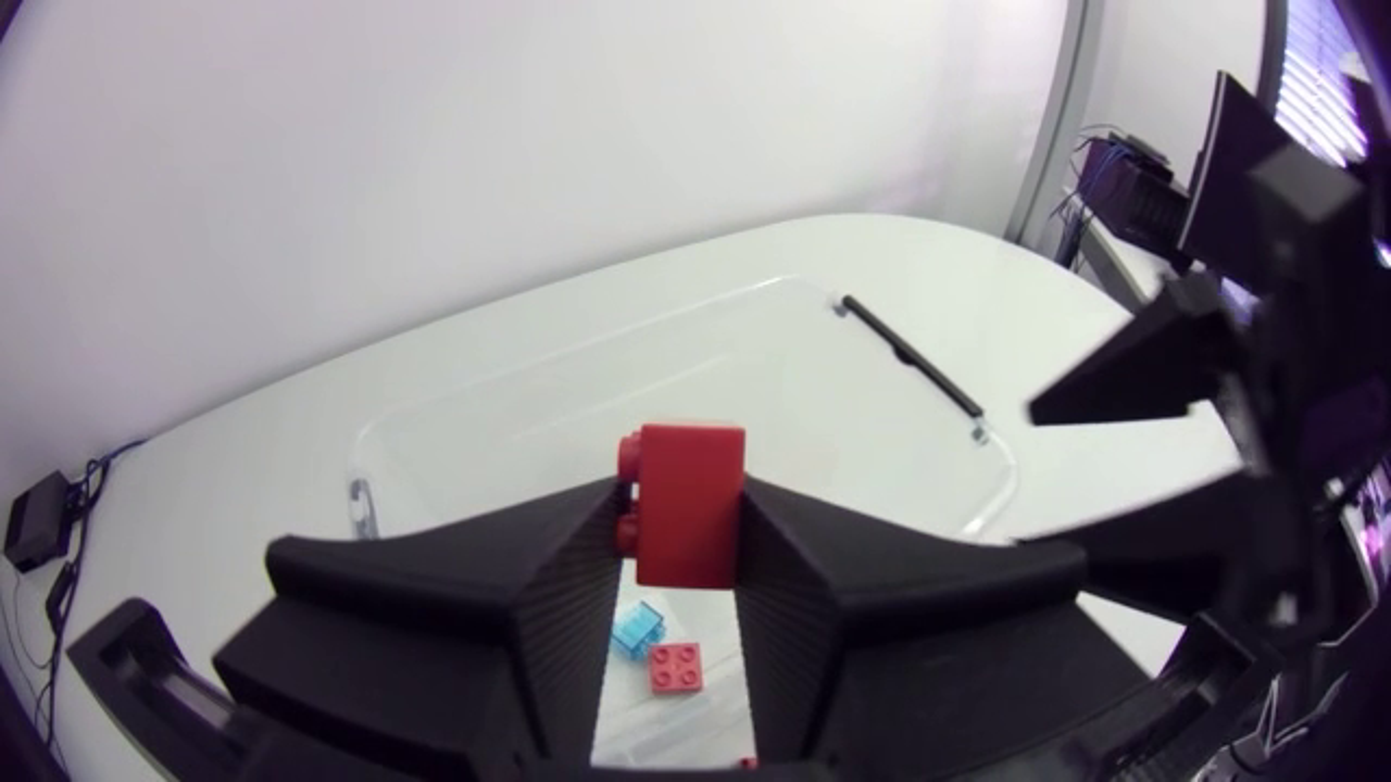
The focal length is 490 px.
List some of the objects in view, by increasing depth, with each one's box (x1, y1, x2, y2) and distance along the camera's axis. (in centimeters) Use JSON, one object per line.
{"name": "blue toy brick", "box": [611, 602, 665, 660], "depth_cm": 27.7}
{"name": "clear plastic tray", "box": [350, 278, 1015, 539], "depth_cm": 31.1}

